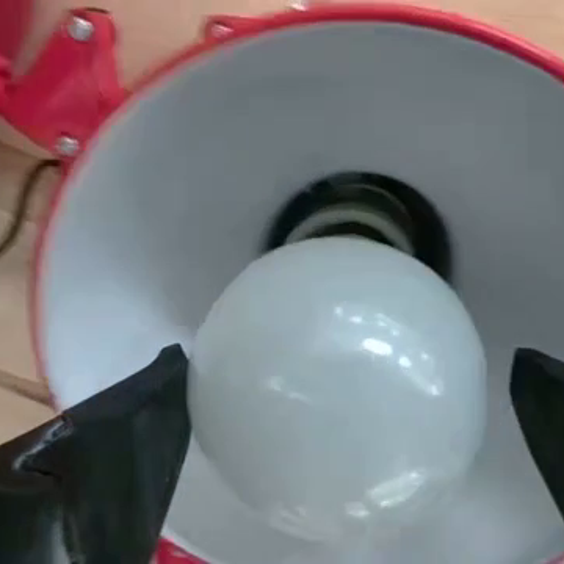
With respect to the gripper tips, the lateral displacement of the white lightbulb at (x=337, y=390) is 0.5 cm to the left.
